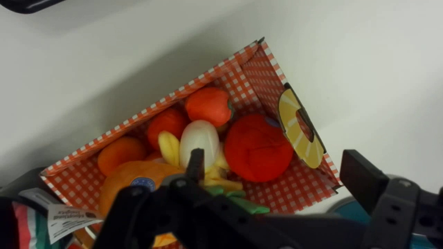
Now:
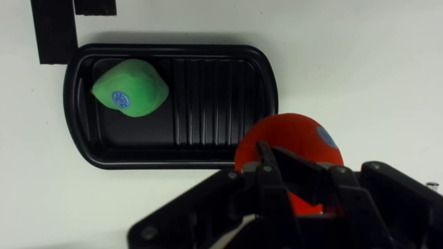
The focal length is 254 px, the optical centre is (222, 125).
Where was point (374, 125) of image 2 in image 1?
out of view
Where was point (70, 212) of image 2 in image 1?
[34, 93]
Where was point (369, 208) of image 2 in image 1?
on the gripper
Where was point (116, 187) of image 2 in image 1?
[64, 45]
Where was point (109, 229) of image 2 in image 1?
[82, 100]
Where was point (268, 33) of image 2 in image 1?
out of view
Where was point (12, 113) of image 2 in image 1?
out of view
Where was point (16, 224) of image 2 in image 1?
out of view
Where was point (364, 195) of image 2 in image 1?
on the gripper
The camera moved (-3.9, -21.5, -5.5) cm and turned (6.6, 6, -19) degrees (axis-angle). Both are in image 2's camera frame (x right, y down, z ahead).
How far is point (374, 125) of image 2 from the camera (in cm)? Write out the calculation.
Same point in image 1: out of view, so can't triangulate
Depth ~ 34.7 cm
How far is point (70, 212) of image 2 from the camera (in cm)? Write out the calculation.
Same point in image 1: (34, 93)
Lens distortion: small
Without the rotation = (34, 93) rotated by (-6.6, -6, 19) degrees = (13, 53)
Shift in y = 53 - 212 = -159 px
Pixels from centre = 53 - 125 = -72 px
Depth = (focal length * move down - pixels from centre * move ahead) / shift = (254 * (-21.5) - (-72) * (-5.5)) / (-159) = (-5461 - 396) / (-159) = -5857 / (-159) = 36.8 cm
